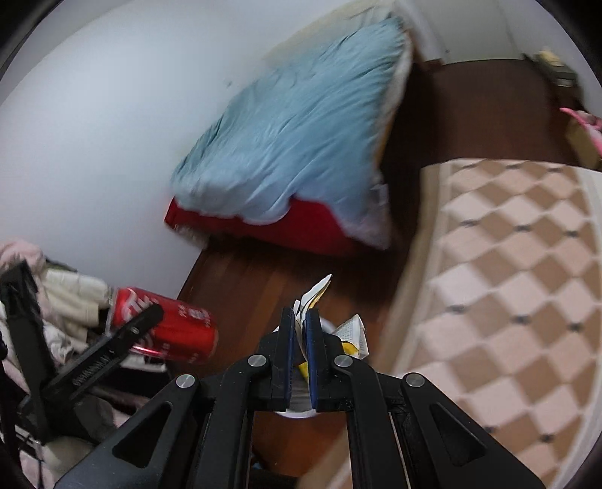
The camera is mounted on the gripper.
In this image, the depth of point (265, 432) is roughly 27.1 inches.
From where the picture was taken, point (296, 258) is about 44.1 inches away.
From the camera, point (236, 195) is more distant than point (117, 306) by 22.0 inches.
Of point (235, 336) and point (380, 214), the shallower in depth is point (380, 214).
The photo places point (155, 86) at a depth of 49.5 inches.
